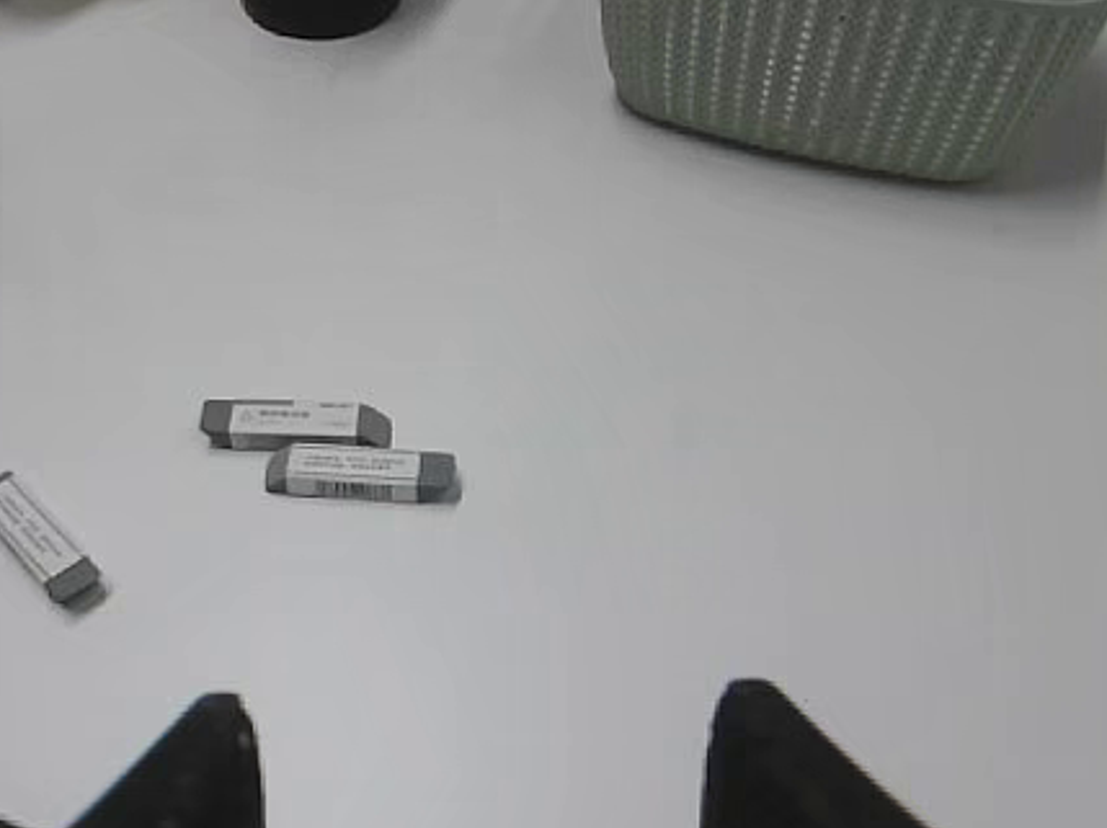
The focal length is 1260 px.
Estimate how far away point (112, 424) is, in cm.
44.0
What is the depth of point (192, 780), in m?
0.098
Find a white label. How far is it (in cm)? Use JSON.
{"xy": [9, 506], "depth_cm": 40.8}
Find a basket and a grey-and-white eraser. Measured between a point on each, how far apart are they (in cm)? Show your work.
Basket: at (896, 63), depth ≈ 47.4 cm
Grey-and-white eraser: at (236, 424), depth ≈ 42.8 cm
Difference across the image ≈ 27.4 cm
Depth difference = 47.4 - 42.8 = 4.6 cm
Distance = √(difference across the image² + depth difference²) = √(27.4² + 4.6²) = 27.8 cm
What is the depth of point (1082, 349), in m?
0.465
